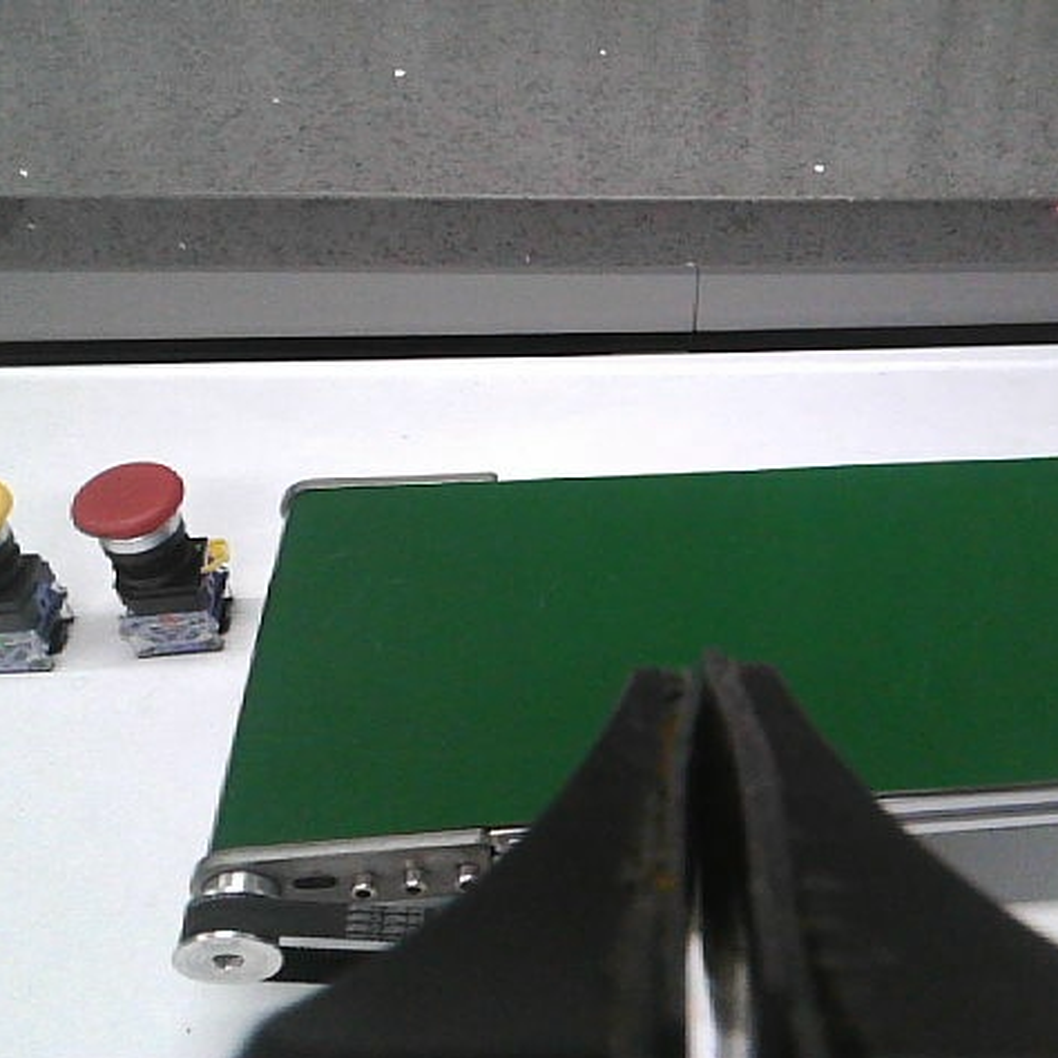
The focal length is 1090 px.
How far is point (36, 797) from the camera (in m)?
0.39
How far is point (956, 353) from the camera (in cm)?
62.4
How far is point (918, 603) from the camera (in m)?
0.39
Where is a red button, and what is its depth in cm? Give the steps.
Location: (128, 501)
Edge pixels: (74, 501), (181, 501)
Apparent size = 181 - 74 = 107 px
Real size: about 3.7 cm
Depth = focal length * real size / apparent size = 1090 * 3.7 / 107 = 37.7 cm
